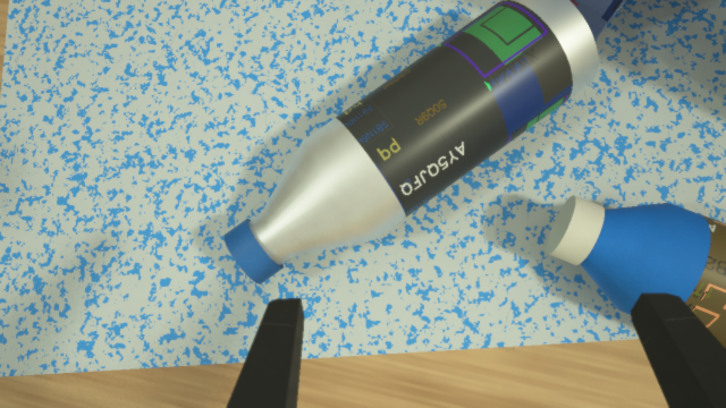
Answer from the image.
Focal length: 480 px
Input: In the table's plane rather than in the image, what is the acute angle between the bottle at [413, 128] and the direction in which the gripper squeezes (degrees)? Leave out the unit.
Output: 35
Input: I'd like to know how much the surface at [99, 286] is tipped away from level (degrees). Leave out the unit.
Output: 0
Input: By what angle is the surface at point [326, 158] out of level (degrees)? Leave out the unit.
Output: 15
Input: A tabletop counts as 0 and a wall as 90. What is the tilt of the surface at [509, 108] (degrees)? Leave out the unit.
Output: 44
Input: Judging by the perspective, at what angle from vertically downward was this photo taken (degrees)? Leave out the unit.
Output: 12
